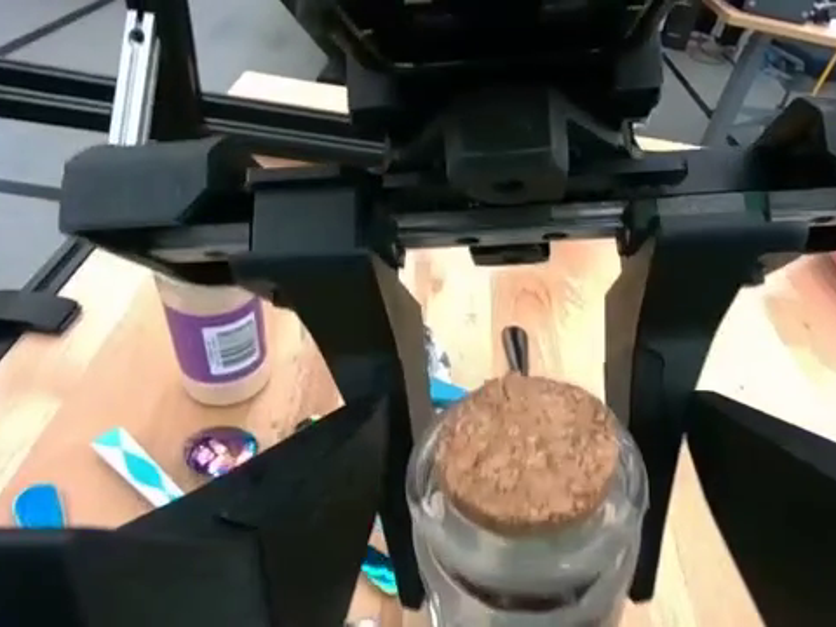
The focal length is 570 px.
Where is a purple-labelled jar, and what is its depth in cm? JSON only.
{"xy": [213, 314], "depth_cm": 26.7}
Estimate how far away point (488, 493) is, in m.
0.083
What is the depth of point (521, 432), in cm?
9.0
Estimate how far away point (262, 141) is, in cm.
50.7
